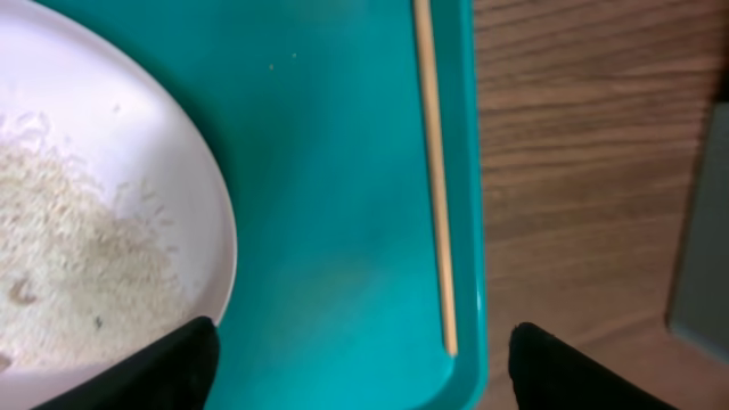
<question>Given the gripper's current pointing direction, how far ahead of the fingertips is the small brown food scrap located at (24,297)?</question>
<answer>68 millimeters more.</answer>
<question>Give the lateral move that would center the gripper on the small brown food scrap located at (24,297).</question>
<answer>Roughly 163 millimeters to the left.</answer>
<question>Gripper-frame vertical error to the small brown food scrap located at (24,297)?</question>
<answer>Go 45 millimeters down.</answer>
